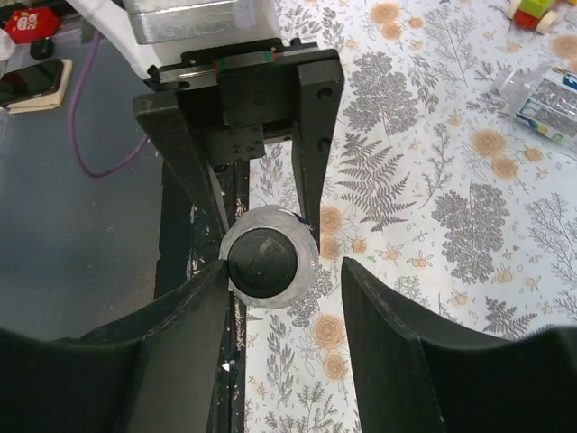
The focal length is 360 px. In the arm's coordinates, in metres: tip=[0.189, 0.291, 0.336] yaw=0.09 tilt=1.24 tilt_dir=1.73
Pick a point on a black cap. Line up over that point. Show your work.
Black cap: pixel (263, 262)
Where the gripper would land: (285, 266)
Offset right in the image ~ -0.007 m
Offset up in the image ~ 0.001 m
Image right, in the arm's axes = (cos(yaw), sin(yaw)) = (cos(0.09), sin(0.09)) = (0.996, 0.090)
Image up, in the arm's axes = (-sin(yaw), cos(yaw)) = (-0.090, 0.996)
Move = offset right * image right + offset up * image up = -0.007 * (0.996, 0.090) + 0.001 * (-0.090, 0.996) = (-0.007, 0.000) m
New position = tip + move = (0.189, 0.291) + (-0.007, 0.000) = (0.182, 0.291) m
Distance to move = sqrt((-0.007)**2 + 0.000**2) = 0.007 m
Lined up to begin with (within 0.02 m)? 0.007 < 0.02, so yes
